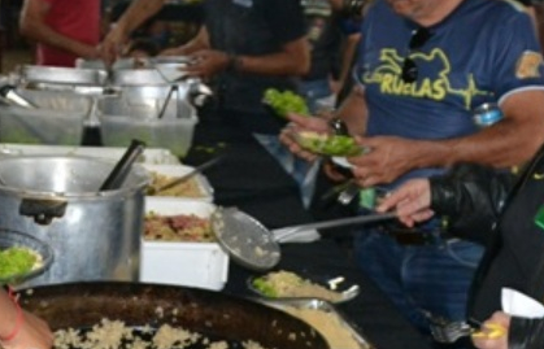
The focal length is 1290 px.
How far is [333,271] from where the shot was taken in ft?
8.30

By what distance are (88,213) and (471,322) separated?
66 centimetres

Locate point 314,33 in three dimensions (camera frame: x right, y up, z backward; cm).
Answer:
(16, 52, -473)

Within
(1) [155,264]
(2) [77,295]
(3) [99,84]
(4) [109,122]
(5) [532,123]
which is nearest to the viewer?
(2) [77,295]

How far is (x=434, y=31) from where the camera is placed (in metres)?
2.89

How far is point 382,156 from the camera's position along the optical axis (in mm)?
2786

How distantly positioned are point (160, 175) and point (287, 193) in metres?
0.46

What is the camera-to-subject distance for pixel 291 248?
2.69 metres

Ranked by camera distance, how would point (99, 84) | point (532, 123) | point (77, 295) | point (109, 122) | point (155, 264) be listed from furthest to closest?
point (99, 84), point (109, 122), point (532, 123), point (155, 264), point (77, 295)

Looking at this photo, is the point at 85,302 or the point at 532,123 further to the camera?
the point at 532,123

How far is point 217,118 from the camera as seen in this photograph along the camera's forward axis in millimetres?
4399

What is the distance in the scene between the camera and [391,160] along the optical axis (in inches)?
110

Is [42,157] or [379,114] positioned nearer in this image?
[42,157]

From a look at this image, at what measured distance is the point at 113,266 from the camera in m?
2.06

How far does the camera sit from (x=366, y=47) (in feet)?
10.2

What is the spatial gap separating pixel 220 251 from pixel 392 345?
35 cm

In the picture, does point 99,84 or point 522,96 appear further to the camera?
point 99,84

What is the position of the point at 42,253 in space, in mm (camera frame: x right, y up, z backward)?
(-357, -124, -1986)

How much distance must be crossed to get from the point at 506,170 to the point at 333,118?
640 mm

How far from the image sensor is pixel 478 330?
73.8 inches

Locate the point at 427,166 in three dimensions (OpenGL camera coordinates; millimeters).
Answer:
(336, 18, -2831)

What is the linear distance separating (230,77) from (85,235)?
251cm

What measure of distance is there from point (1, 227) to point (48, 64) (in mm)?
3272
